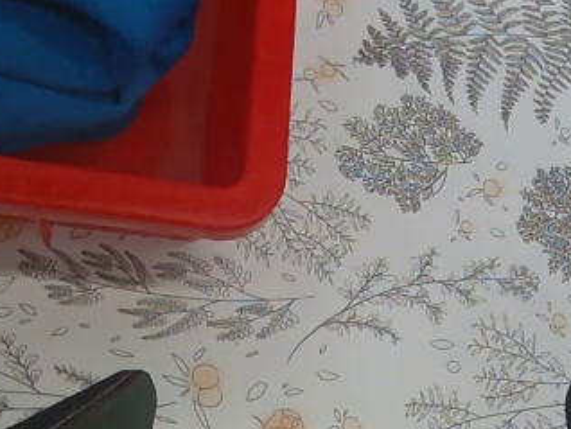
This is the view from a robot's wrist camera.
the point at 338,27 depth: 35 cm
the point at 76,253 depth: 28 cm
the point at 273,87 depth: 24 cm
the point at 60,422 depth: 11 cm
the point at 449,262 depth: 32 cm
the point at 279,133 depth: 23 cm
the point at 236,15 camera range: 28 cm
